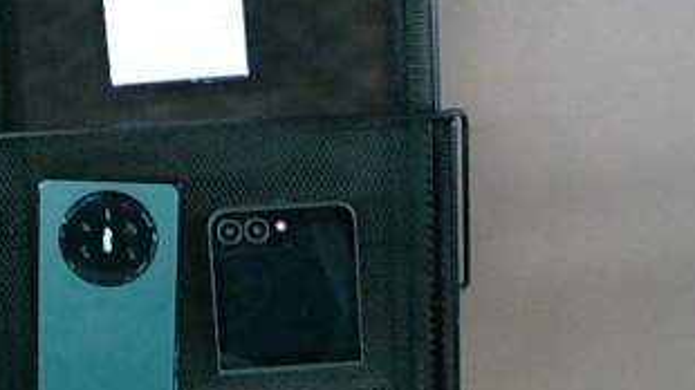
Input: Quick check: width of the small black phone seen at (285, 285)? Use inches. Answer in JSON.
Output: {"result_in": 2.9}
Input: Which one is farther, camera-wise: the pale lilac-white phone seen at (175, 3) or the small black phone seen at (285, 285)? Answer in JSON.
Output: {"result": "pale lilac-white phone"}
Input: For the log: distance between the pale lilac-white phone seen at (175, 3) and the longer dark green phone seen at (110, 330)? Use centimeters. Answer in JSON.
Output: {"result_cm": 21.1}
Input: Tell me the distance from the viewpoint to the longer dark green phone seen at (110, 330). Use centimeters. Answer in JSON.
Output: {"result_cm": 43.1}
